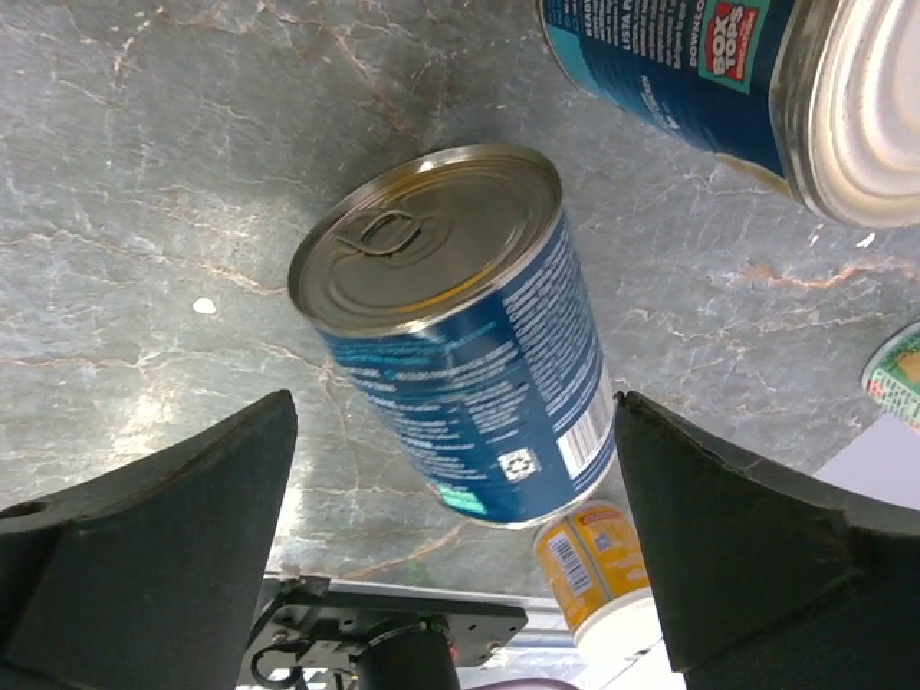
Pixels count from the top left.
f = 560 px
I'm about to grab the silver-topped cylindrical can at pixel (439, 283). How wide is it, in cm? 7.4 centimeters
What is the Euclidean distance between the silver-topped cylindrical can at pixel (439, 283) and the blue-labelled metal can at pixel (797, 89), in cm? 8.4 centimeters
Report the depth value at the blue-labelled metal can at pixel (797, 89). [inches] 3.8 inches
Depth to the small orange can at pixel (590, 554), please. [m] 0.339 meters
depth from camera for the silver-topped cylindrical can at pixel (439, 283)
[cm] 14.3 centimeters
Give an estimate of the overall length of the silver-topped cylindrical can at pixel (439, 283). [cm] 13.0 centimeters
